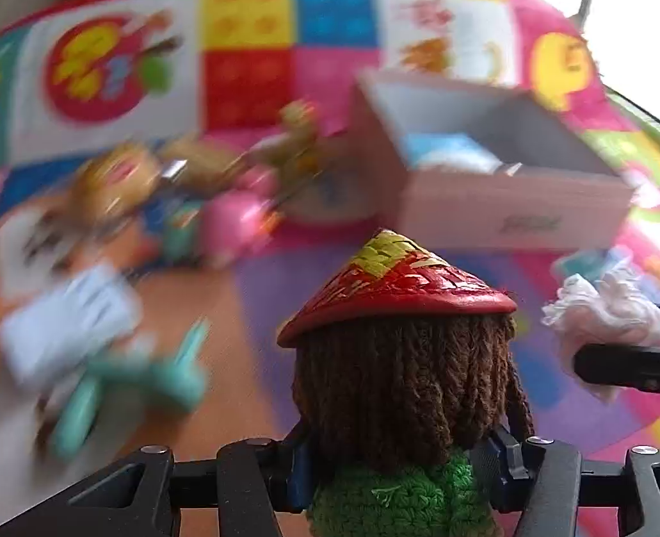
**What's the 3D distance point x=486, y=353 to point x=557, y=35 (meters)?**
I'd say 0.643 meters.

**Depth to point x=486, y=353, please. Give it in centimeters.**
10.5 centimeters from the camera.

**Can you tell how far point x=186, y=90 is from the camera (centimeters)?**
Looks like 43.0 centimeters.

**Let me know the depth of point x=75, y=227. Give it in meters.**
Roughly 0.313 meters.

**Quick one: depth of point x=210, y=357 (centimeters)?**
24.1 centimeters or so.

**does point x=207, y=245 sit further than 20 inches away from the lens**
Nope.

